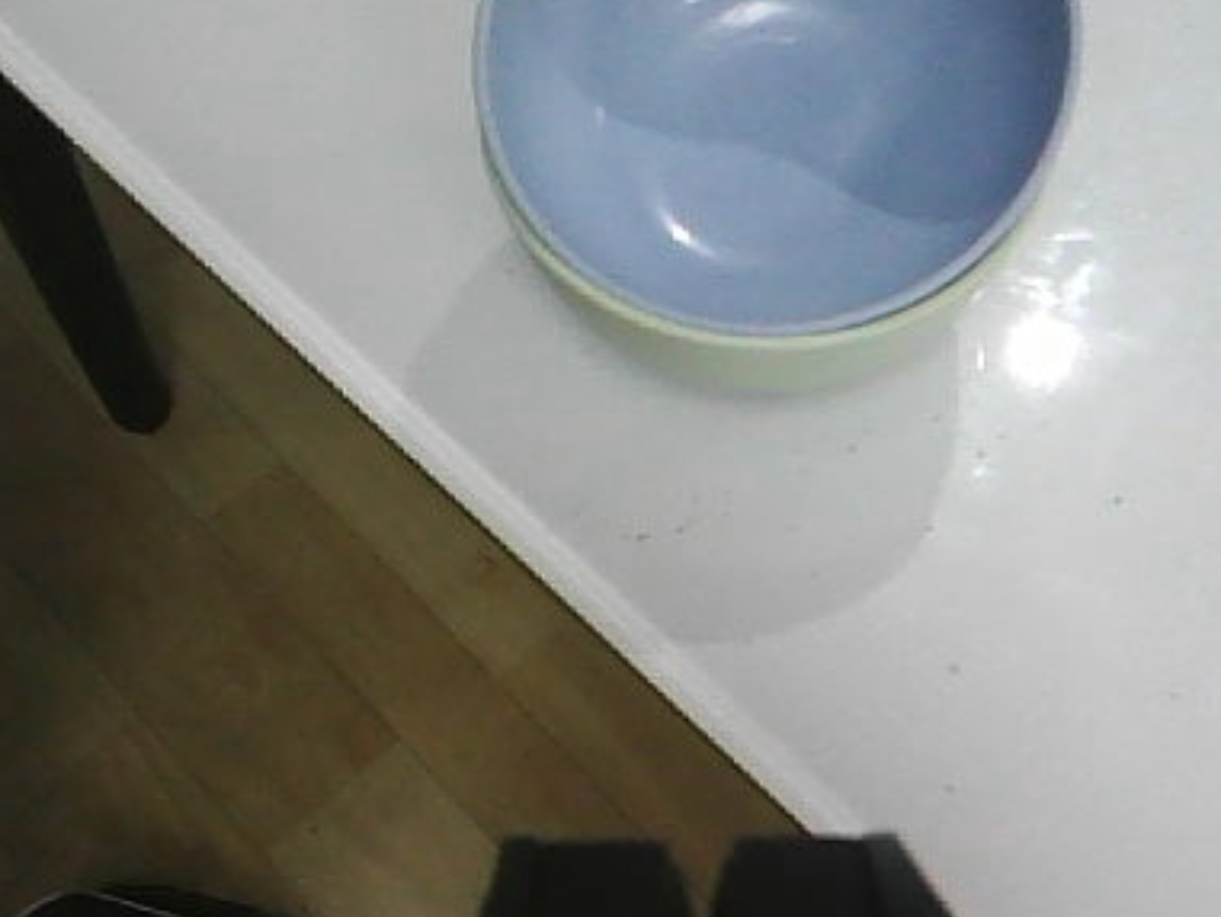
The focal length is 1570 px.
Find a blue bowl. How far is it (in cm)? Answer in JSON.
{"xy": [780, 24], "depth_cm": 40.9}
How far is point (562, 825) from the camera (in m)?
1.084
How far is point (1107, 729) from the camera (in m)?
0.362
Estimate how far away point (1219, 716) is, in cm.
36.3
